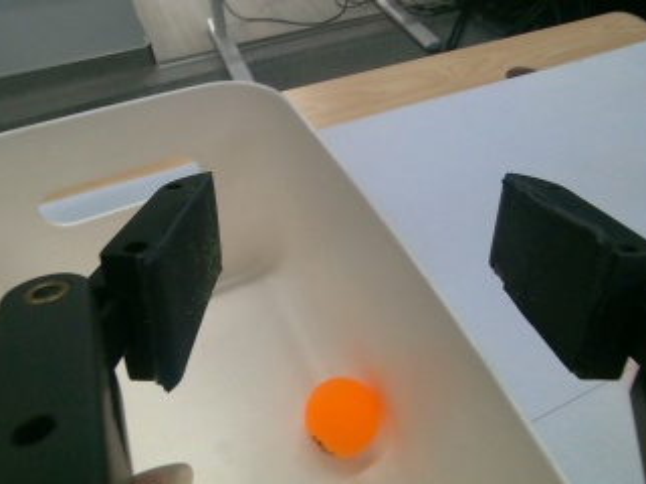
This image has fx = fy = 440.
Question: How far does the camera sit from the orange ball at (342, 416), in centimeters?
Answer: 24.1 centimeters

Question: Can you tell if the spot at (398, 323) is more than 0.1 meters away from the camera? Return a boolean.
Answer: true

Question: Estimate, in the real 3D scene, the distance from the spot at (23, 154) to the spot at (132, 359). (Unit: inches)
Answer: 6.5 inches

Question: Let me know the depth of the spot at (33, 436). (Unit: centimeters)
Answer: 5.1 centimeters

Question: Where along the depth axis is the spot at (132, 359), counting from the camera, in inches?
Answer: 3.3 inches

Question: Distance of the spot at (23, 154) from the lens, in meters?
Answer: 0.199 meters

